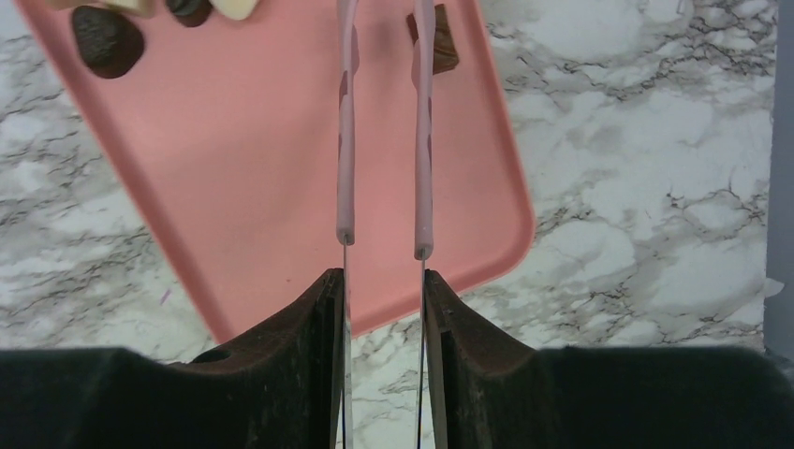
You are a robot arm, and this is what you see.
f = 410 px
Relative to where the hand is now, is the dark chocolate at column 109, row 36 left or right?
I'm going with left.
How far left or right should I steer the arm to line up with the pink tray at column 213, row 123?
Around 100 mm to the left.
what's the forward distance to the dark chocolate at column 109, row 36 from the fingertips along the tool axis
It's 118 mm.
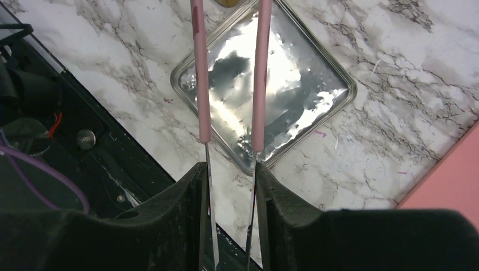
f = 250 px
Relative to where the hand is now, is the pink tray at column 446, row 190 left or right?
I'm going with right.
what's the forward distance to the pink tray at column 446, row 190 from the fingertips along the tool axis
It's 63 mm.
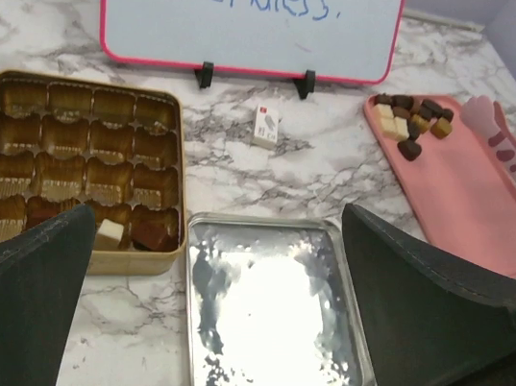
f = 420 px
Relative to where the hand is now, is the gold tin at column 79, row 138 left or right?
I'm going with left.
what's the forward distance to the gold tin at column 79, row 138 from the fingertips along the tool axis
It's 202 mm.
